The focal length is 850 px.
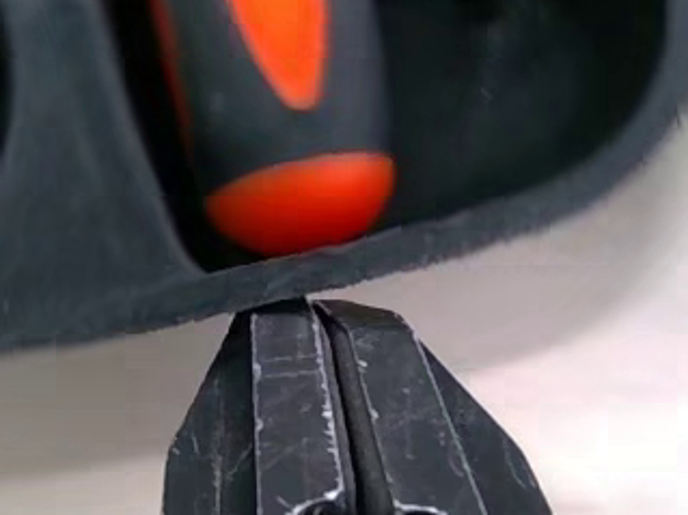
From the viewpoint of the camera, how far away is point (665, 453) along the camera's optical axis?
0.416 ft

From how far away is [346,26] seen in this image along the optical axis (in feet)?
0.328

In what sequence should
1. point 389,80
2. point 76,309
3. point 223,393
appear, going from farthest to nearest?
1. point 389,80
2. point 76,309
3. point 223,393

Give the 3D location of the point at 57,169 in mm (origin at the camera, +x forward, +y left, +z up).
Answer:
(105, 35, 11)

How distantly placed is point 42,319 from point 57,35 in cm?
3.6

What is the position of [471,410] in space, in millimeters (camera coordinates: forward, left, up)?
(79, -12, -14)

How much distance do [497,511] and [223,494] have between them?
0.021 meters

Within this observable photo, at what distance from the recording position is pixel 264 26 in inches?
3.76

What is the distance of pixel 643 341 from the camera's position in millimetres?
131

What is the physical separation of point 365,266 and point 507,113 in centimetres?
4.0

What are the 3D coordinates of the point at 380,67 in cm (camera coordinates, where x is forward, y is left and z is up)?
(10.6, -0.4, 2.3)

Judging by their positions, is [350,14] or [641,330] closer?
[350,14]

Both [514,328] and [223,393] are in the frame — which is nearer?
[223,393]

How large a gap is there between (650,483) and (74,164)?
0.091m

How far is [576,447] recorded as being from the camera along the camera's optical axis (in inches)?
4.92

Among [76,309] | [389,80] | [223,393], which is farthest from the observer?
[389,80]

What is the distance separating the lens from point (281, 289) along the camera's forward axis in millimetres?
95

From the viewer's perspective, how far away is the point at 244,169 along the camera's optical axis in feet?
0.320

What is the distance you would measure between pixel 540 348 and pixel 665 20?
47 mm

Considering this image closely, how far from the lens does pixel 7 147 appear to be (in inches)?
4.08

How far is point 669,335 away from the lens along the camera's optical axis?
0.431 ft

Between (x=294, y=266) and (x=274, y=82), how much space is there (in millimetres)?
20

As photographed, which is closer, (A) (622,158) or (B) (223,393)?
(B) (223,393)
